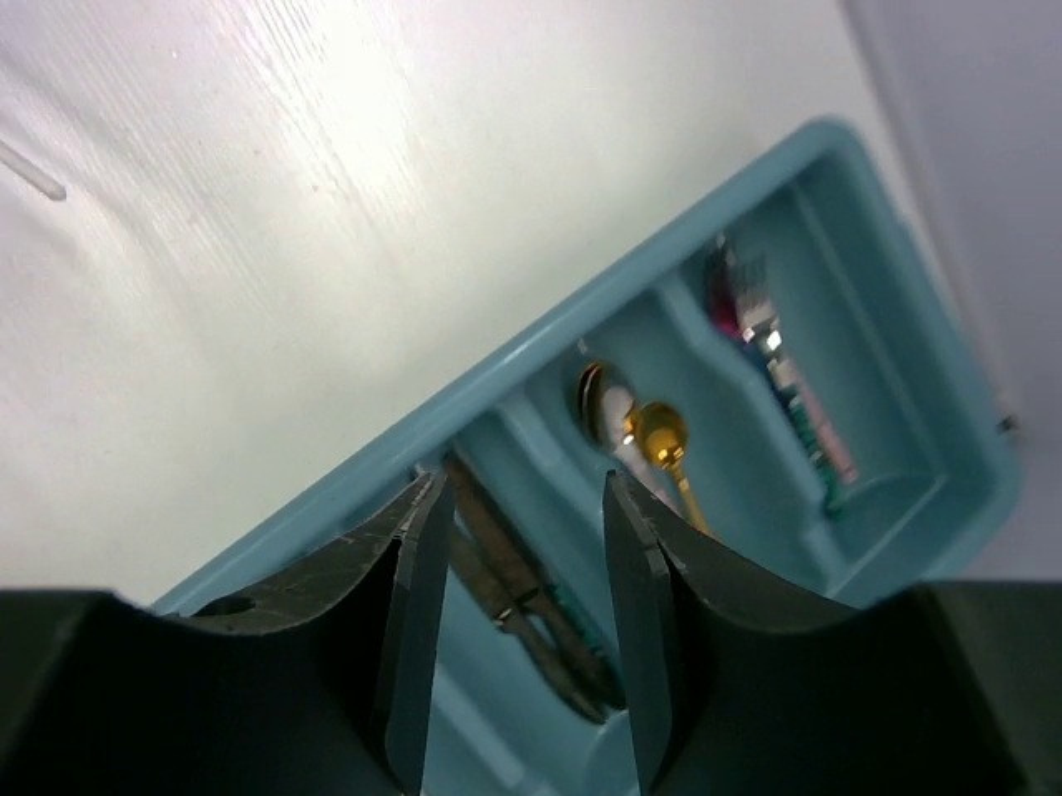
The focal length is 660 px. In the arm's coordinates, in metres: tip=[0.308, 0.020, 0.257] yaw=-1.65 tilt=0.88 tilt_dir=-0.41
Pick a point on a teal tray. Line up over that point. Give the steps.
Teal tray: at (872, 339)
Spot straight below the gripper: (404, 429)
Offset right in the picture ≈ 0.319 m
Offset up in the picture ≈ 0.046 m
Picture right, in the arm's axes = (cos(yaw), sin(yaw)) = (cos(-1.65), sin(-1.65)) = (-0.079, -0.997)
Picture up, in the arm's axes = (-sin(yaw), cos(yaw)) = (0.997, -0.079)
Move = offset right × picture right + offset up × picture up = 0.319 × (-0.079, -0.997) + 0.046 × (0.997, -0.079) = (0.021, -0.322) m
New position = tip + move = (0.308, 0.020) + (0.021, -0.322) = (0.329, -0.302) m
Length of the move = √(0.021² + (-0.322)²) = 0.323 m
Lined up before moving (within 0.02 m)? 0.323 ≥ 0.02, so no
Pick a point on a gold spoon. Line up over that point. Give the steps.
Gold spoon: at (661, 435)
Spot straight below the gripper: (404, 429)
Offset right in the picture ≈ 0.175 m
Offset up in the picture ≈ -0.015 m
Picture right, in the arm's axes = (cos(yaw), sin(yaw)) = (cos(-1.65), sin(-1.65)) = (-0.079, -0.997)
Picture up, in the arm's axes = (-sin(yaw), cos(yaw)) = (0.997, -0.079)
Move = offset right × picture right + offset up × picture up = 0.175 × (-0.079, -0.997) + (-0.015) × (0.997, -0.079) = (-0.029, -0.173) m
New position = tip + move = (0.308, 0.020) + (-0.029, -0.173) = (0.279, -0.153) m
Length of the move = √((-0.029)² + (-0.173)²) = 0.175 m
Lined up before moving (within 0.02 m)? 0.175 ≥ 0.02, so no
